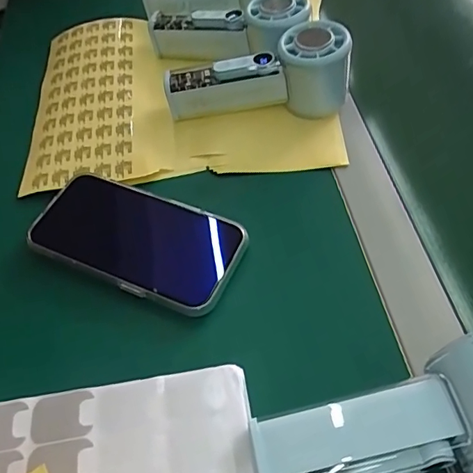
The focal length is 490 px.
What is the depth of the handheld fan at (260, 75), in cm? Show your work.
Edge pixels: (165, 72), (350, 70)
Real size ≈ 15.9 cm
Size in the image = √((350 − 165)² + (72 − 70)²) = 185 px
Depth = focal length × real size / size in the image = 490 × 15.9 / 185 = 42.1 cm
